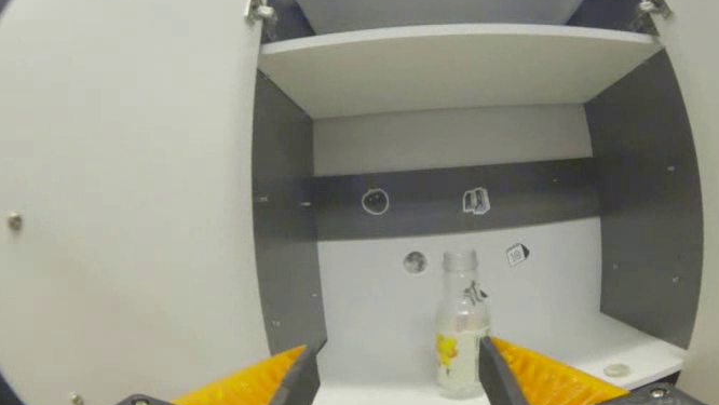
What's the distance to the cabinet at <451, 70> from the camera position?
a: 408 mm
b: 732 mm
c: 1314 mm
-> a
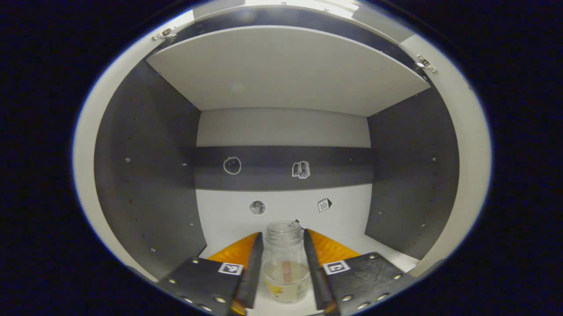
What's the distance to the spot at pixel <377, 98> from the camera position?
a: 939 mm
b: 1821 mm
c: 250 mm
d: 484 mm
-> c
